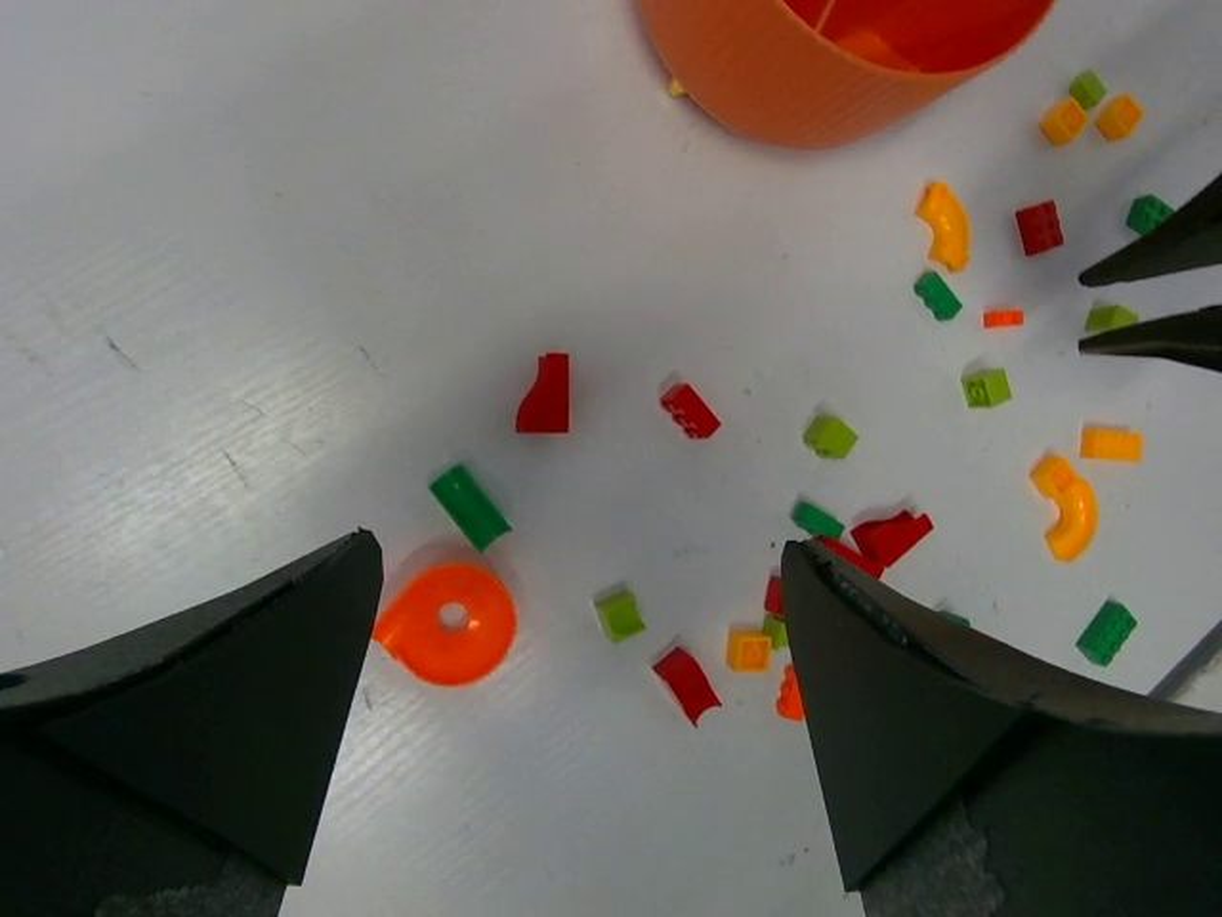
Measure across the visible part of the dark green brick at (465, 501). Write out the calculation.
Real size ≈ 3.3 cm
Endpoints: (443, 472), (494, 539)
Size in the image = √((494 − 443)² + (539 − 472)²) = 84 px
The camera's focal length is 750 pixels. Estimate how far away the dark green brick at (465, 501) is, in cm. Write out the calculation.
Distance from the camera = focal length × real size ÷ size in the image = 750 × 3.3 ÷ 84 = 29.5 cm
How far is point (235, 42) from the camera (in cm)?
27.2
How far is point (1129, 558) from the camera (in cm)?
40.9
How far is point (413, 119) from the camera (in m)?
0.291
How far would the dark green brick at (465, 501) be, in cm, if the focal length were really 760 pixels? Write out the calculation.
Distance from the camera = focal length × real size ÷ size in the image = 760 × 3.3 ÷ 84 = 29.9 cm
